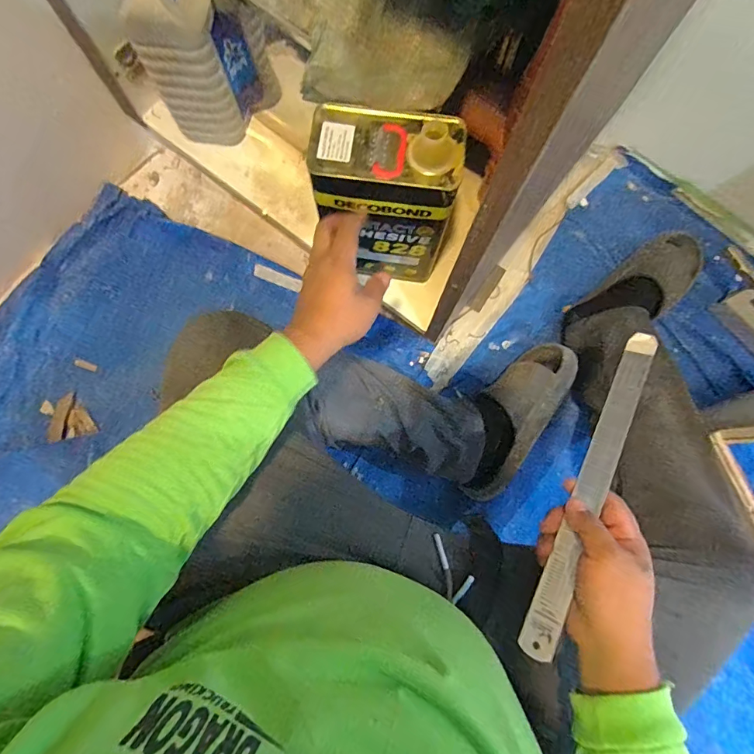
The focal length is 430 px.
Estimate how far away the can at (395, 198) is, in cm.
56.0
